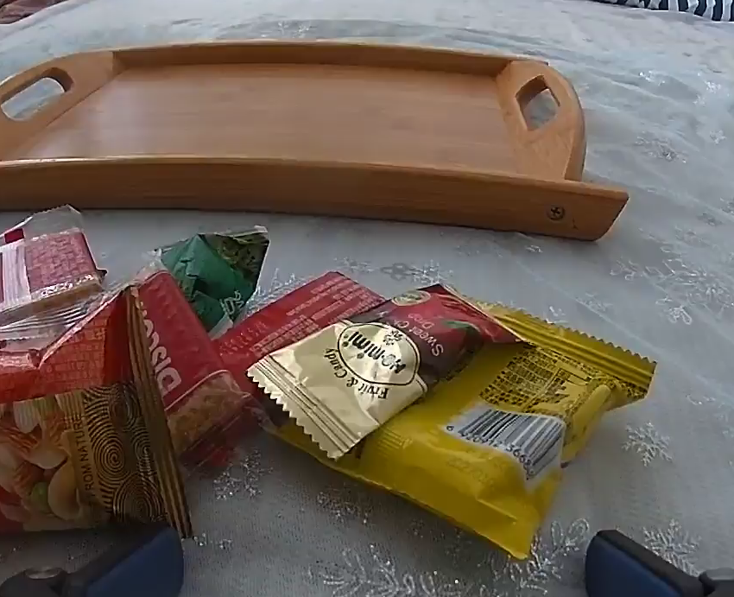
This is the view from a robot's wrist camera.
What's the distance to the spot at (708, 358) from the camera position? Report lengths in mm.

205 millimeters

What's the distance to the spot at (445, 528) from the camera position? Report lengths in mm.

149 millimeters

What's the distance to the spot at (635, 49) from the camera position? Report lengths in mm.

738 millimeters

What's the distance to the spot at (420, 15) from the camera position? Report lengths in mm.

779 millimeters

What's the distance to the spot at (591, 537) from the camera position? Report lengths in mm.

145 millimeters

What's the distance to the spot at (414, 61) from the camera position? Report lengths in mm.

473 millimeters

